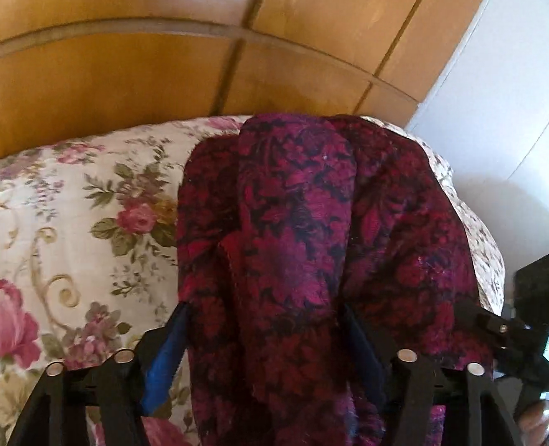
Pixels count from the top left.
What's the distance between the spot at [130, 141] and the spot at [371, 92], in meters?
0.587

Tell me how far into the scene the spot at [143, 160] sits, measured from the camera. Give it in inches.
9.2

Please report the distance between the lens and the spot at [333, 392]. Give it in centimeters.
7.9

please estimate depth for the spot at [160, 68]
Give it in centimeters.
28.8

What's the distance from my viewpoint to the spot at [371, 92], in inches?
22.7

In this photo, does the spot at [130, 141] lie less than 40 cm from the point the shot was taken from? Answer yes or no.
yes

